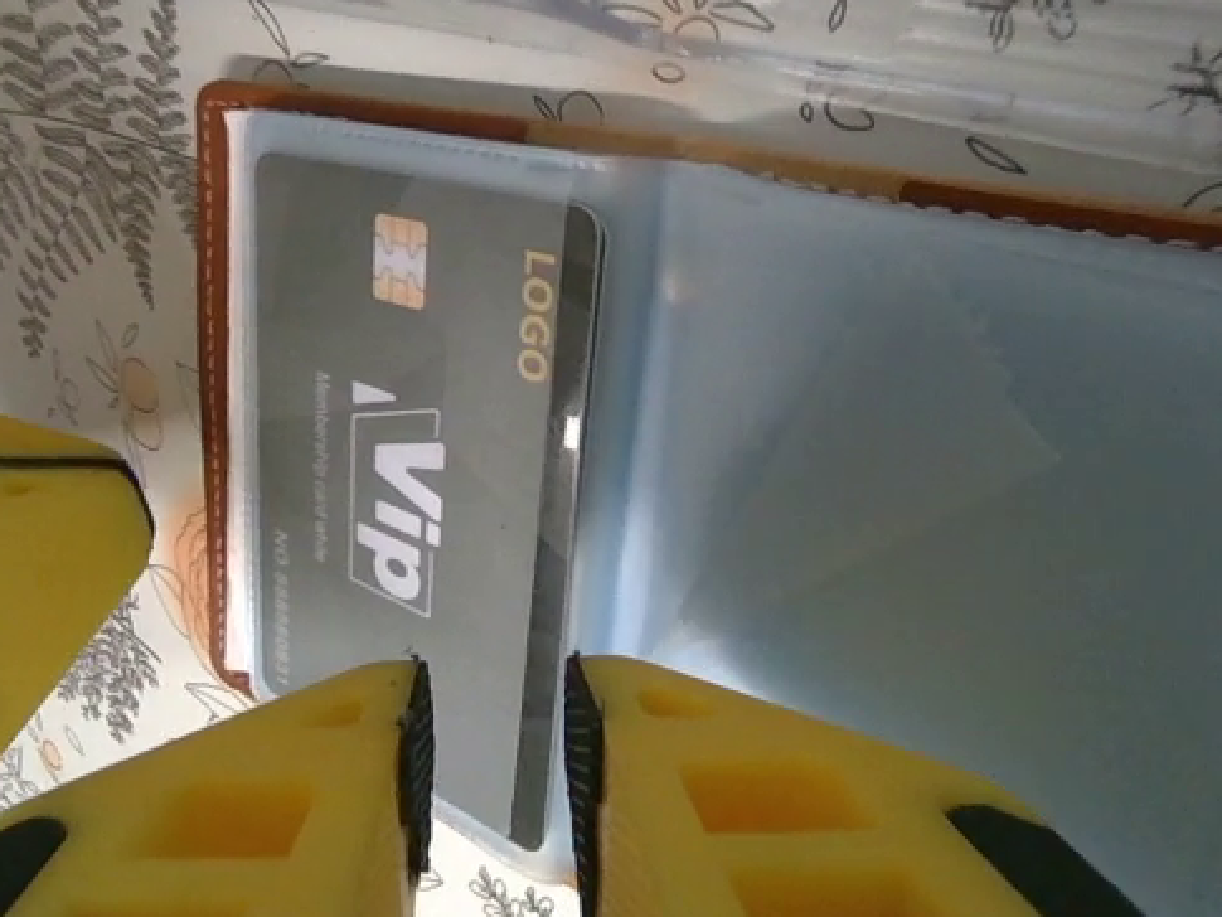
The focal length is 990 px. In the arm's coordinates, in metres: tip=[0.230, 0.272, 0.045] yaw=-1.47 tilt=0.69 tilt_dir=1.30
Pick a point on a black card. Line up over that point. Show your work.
Black card: at (422, 338)
Going straight down, the gripper lands at: (621, 607)
Error right in the picture ≈ -0.027 m
Error up in the picture ≈ 0.028 m
Picture right, in the arm's axes = (cos(yaw), sin(yaw)) = (cos(-1.47), sin(-1.47)) = (0.101, -0.995)
Picture up, in the arm's axes = (-sin(yaw), cos(yaw)) = (0.995, 0.101)
Move = error right × picture right + error up × picture up = -0.027 × (0.101, -0.995) + 0.028 × (0.995, 0.101) = (0.025, 0.030) m
New position = tip + move = (0.230, 0.272) + (0.025, 0.030) = (0.255, 0.302) m
Length of the move = √(0.025² + 0.030²) = 0.039 m
Lined up before moving (within 0.02 m)? 0.039 ≥ 0.02, so no
